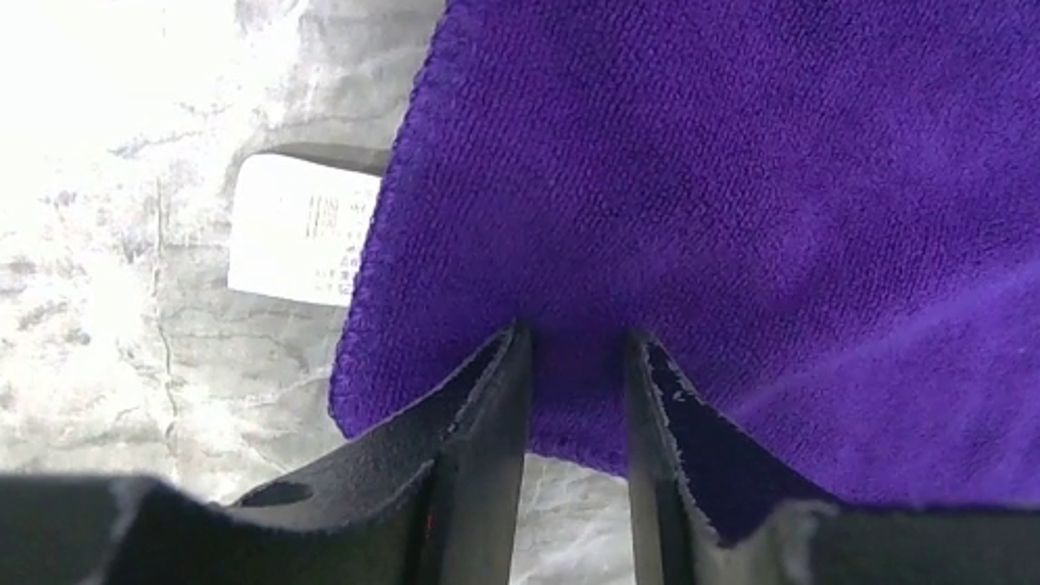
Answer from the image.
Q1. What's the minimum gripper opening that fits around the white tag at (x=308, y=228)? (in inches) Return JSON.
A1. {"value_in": 0.8}

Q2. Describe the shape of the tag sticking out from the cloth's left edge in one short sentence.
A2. The visible part of the tag is roughly rectangular with a rounded corner.

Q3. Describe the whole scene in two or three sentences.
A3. A piece of cloth with a stitched edge lies on a pale, crinkled-looking surface, with a printed label poking out at its left side. Two dark gripper fingers reach in from the bottom of the view, over the cloth's lower corner.

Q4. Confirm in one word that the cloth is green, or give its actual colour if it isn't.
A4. Purple

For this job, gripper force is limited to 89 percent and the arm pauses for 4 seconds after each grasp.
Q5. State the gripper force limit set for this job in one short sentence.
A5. The gripper force limit is 89 percent.

